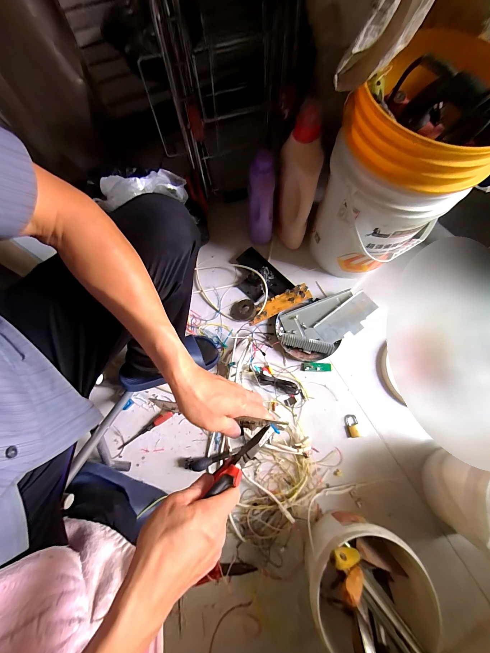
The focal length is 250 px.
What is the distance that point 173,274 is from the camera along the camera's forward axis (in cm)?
36.9

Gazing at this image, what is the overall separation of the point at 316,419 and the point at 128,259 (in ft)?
2.059

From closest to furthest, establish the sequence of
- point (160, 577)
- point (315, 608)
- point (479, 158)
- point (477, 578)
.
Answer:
point (160, 577)
point (479, 158)
point (315, 608)
point (477, 578)

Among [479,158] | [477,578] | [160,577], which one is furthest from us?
[477,578]

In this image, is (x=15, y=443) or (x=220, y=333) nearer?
(x=15, y=443)

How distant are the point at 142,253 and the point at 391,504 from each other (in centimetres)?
80.3

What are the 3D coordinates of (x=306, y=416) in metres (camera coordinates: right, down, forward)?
(0.173, 0.254, 0.703)

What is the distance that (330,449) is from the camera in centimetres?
67.9

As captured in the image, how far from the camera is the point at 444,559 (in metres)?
0.609

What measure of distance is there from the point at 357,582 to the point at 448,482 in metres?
0.281

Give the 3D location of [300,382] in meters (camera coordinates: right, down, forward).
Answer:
(0.163, 0.164, 0.732)

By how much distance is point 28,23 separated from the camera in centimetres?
50.9

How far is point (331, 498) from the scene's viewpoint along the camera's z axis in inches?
25.58

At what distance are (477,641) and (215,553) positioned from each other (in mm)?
732

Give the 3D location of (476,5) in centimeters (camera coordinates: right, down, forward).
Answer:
(38.0, -52.7, 41.0)

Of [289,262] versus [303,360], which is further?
[289,262]

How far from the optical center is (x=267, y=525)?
0.609 meters

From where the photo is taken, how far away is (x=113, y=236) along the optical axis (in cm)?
29.2

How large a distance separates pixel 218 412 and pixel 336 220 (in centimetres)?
59.1

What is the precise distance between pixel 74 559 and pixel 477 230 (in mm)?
1499

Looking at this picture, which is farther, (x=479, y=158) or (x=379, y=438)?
(x=379, y=438)

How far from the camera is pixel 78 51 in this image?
0.553 m

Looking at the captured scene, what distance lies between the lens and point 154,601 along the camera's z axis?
0.221 meters
